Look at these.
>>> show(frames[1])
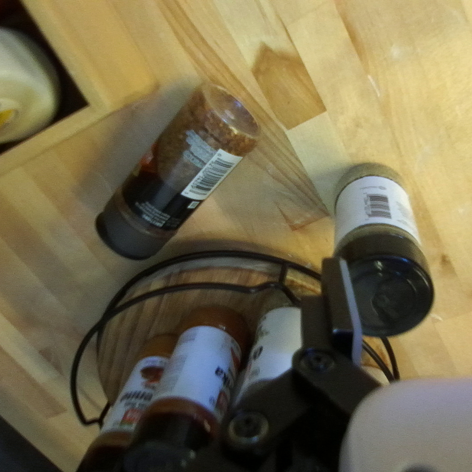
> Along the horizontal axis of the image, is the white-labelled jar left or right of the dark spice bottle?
right
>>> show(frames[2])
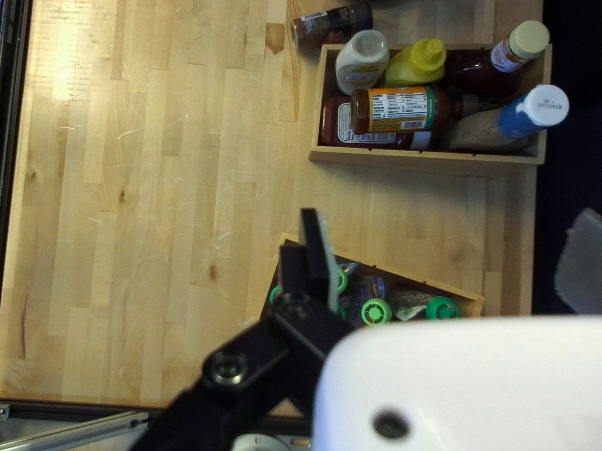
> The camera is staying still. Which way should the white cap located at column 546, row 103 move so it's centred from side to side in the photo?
left
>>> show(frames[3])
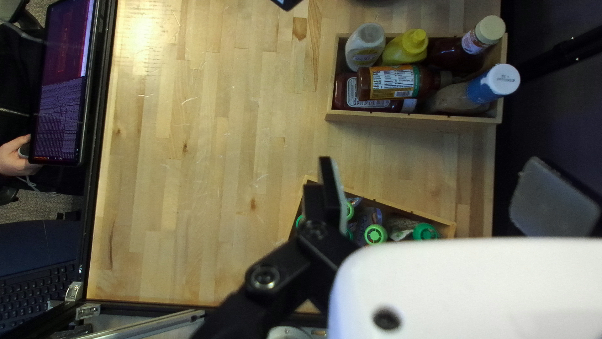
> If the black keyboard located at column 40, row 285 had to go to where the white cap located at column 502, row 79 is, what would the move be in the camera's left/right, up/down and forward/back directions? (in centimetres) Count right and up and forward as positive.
[88.9, 40.6, -37.5]
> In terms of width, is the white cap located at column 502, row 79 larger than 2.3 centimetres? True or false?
true
